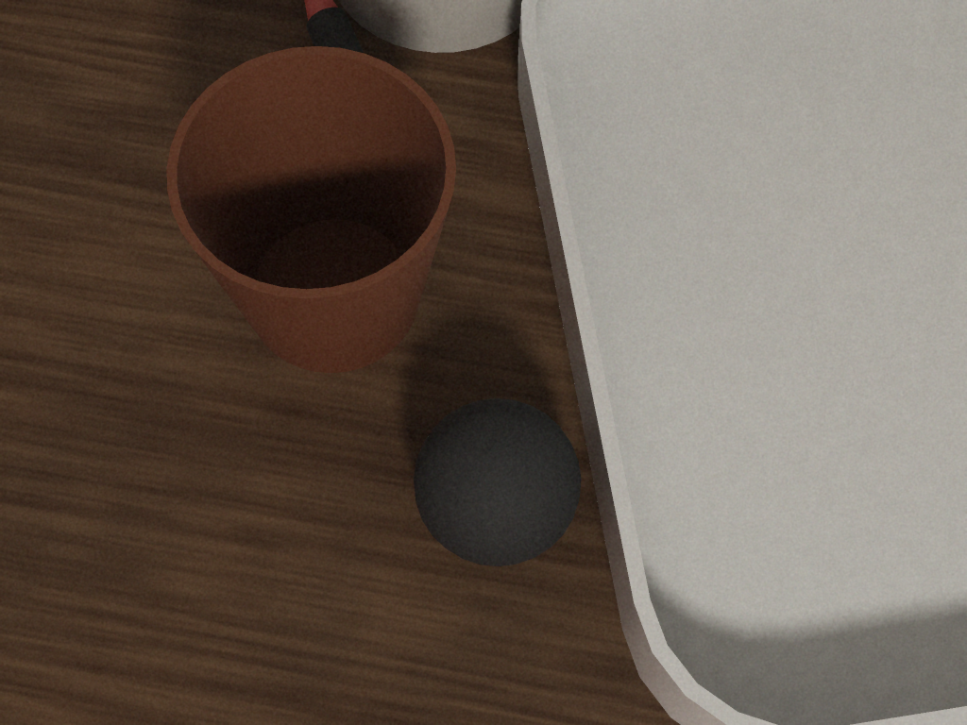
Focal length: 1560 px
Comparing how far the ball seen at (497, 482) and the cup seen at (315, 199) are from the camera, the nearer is the ball.
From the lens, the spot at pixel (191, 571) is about 50.2 cm away.
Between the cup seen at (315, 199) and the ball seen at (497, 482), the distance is 13.4 cm.
